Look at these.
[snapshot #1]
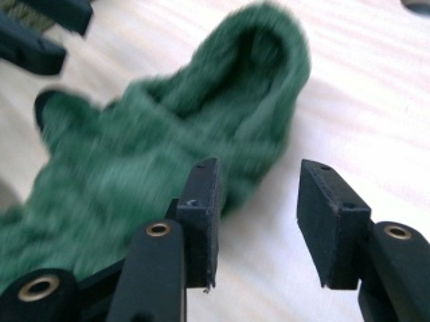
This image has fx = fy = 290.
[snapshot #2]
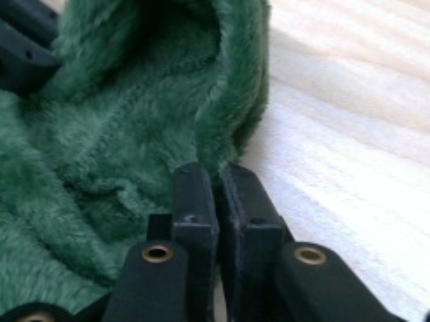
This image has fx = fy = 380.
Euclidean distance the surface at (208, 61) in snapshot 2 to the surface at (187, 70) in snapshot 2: 0.3 inches.
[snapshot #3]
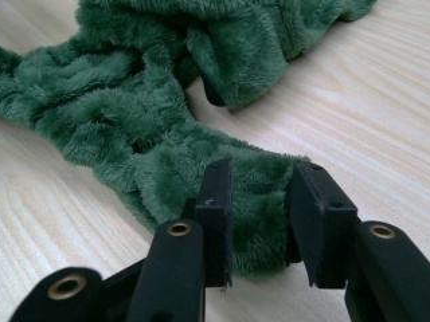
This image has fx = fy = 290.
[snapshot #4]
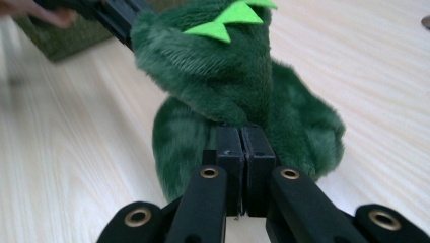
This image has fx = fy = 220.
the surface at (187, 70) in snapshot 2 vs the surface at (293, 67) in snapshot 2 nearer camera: The surface at (187, 70) in snapshot 2.
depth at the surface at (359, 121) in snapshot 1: 8.0 inches.
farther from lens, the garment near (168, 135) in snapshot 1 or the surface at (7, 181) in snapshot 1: The surface at (7, 181) in snapshot 1.
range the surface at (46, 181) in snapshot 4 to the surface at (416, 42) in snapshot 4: 16.9 inches.
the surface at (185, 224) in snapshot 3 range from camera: 2.8 inches.
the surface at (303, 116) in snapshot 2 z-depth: 5.8 inches.
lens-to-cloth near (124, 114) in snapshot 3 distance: 5.4 inches.
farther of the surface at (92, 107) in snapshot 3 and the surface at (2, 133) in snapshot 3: The surface at (2, 133) in snapshot 3.
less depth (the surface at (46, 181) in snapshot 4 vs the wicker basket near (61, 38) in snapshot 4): The surface at (46, 181) in snapshot 4.
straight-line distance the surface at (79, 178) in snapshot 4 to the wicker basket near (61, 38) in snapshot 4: 7.9 inches.
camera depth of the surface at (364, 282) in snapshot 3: 2.5 inches.
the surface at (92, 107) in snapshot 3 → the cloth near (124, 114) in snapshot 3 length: 0.5 inches.
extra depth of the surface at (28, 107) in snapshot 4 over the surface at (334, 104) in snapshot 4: 1.6 inches.
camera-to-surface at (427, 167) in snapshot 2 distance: 5.3 inches.
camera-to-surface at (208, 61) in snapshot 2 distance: 5.0 inches.
